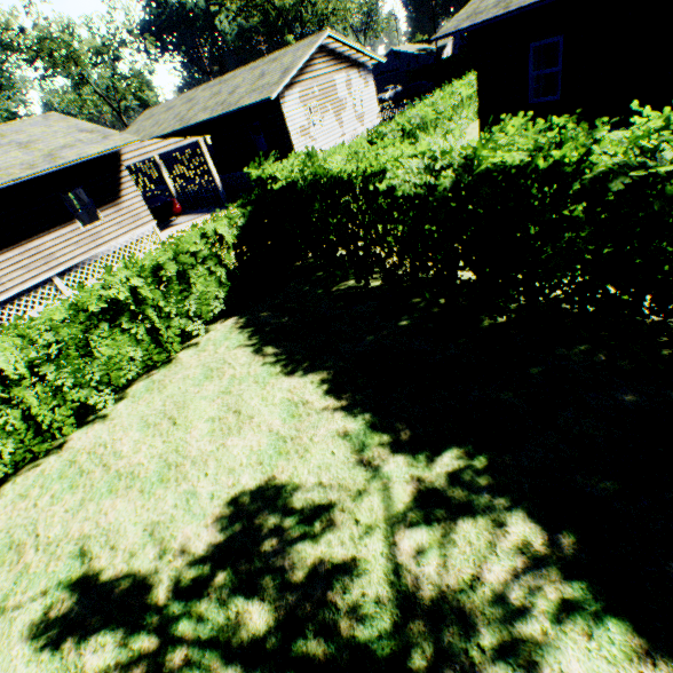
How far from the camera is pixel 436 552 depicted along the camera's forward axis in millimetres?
3897

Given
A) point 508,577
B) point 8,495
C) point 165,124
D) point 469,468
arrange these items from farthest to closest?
point 165,124 → point 8,495 → point 469,468 → point 508,577

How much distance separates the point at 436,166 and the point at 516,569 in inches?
201

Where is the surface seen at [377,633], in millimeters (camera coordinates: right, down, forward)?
(374, 2770, 3481)

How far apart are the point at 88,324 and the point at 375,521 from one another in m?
6.37

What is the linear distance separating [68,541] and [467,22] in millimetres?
15975

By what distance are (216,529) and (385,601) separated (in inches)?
90.9

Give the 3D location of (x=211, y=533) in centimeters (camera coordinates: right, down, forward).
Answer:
(-162, 254, 473)

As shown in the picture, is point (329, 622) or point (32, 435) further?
point (32, 435)

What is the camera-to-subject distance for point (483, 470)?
4.47 metres

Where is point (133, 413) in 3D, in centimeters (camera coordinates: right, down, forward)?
(-407, 154, 728)

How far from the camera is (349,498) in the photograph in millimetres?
4633

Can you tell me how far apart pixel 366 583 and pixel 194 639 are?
74.1 inches

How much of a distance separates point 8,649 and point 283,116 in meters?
22.4

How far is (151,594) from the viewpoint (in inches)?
170

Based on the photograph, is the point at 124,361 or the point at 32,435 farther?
the point at 124,361

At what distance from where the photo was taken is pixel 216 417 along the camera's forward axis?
6536 mm

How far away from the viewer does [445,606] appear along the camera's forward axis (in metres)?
3.52

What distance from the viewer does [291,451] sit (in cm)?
547

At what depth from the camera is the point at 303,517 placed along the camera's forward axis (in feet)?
15.0

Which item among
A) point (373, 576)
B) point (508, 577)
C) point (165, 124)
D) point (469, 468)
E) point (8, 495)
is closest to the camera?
point (508, 577)

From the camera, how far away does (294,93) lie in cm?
2032

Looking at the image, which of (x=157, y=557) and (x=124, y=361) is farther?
(x=124, y=361)
